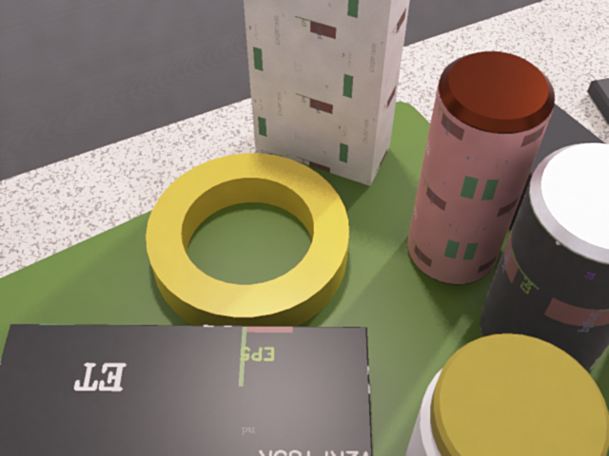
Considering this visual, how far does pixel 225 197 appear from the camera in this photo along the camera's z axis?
46.1 centimetres

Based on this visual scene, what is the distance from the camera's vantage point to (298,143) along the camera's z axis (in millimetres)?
475

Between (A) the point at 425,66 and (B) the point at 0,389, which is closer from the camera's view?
(B) the point at 0,389

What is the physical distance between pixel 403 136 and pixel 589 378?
24.9cm

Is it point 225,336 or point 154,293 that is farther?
point 154,293

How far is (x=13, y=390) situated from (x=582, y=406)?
0.831 ft

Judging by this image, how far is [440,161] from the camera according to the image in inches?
14.25

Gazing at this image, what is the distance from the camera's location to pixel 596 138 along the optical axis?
432 mm

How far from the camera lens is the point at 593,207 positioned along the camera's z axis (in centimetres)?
31.4

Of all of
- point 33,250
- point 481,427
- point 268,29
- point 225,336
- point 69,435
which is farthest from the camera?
point 33,250

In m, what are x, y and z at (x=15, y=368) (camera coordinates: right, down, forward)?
(-0.139, 0.068, 0.362)

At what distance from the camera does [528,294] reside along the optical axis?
1.137 ft

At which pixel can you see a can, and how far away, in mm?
(558, 258), 316 mm

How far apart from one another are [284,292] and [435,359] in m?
0.090

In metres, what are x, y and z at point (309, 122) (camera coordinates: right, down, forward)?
(0.003, -0.064, 0.455)

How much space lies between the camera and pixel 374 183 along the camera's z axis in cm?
47.9

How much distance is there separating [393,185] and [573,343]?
0.535ft

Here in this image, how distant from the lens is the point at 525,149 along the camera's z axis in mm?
342
